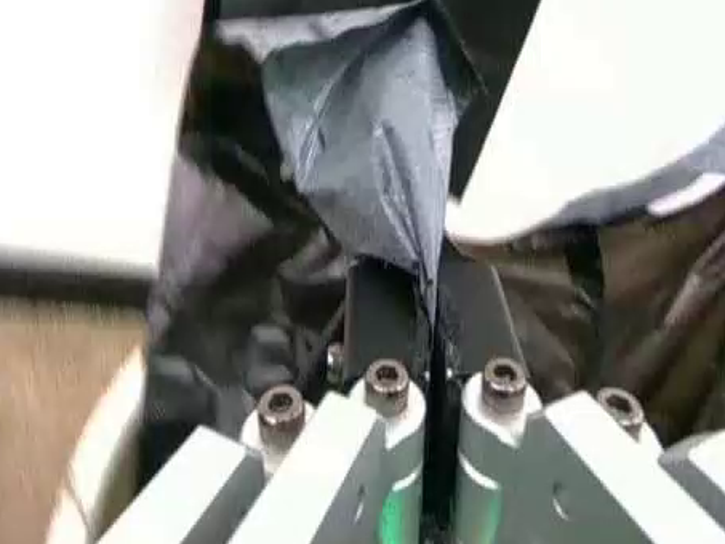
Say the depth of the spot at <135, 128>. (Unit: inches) Approximately 18.9 inches
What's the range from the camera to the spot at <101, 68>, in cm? Approximately 44.6 centimeters
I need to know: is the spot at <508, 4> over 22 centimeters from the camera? Yes
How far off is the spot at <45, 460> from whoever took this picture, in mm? Approximately 452 millimeters
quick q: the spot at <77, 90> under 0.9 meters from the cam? Yes
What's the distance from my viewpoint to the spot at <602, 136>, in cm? Approximately 67.7 centimeters
